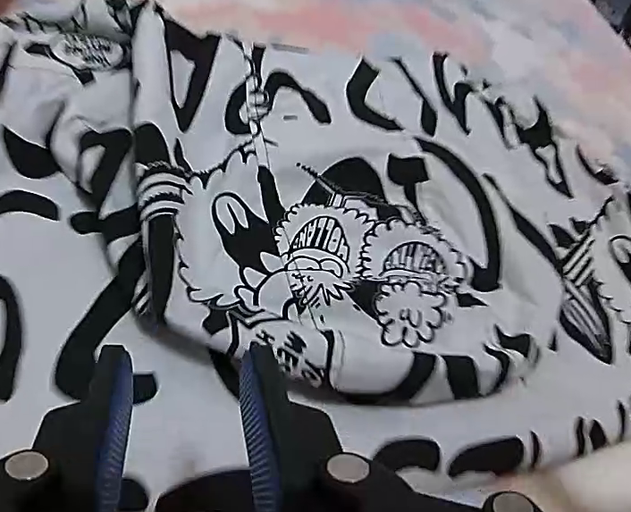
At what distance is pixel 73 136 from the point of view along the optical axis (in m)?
0.260

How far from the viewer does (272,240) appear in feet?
0.868

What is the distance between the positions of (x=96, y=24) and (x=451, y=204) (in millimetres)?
247

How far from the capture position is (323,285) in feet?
0.797

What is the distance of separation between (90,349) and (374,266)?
0.132 m

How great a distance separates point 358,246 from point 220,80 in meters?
0.133

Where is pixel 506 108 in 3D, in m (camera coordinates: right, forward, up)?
(0.163, 0.427, 0.116)

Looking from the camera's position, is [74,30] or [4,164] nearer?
[4,164]

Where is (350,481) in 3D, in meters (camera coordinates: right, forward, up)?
(0.007, 0.077, -0.033)

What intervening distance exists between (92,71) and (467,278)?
240mm

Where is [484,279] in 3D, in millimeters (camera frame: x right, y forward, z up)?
(89, 280, -13)

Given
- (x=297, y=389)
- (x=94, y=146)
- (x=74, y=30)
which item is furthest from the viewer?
(x=74, y=30)

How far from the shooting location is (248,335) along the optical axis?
0.206 meters

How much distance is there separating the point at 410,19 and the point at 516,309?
354mm

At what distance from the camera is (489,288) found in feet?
0.906

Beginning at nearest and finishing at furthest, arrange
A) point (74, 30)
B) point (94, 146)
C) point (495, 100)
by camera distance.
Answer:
point (94, 146), point (74, 30), point (495, 100)

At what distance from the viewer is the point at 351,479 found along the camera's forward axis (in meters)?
0.078

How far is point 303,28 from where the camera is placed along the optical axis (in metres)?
0.434

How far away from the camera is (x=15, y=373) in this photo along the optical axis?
185 millimetres

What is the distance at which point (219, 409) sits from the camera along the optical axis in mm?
203

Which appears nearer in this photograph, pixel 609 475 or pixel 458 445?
pixel 458 445

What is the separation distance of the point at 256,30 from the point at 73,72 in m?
0.171
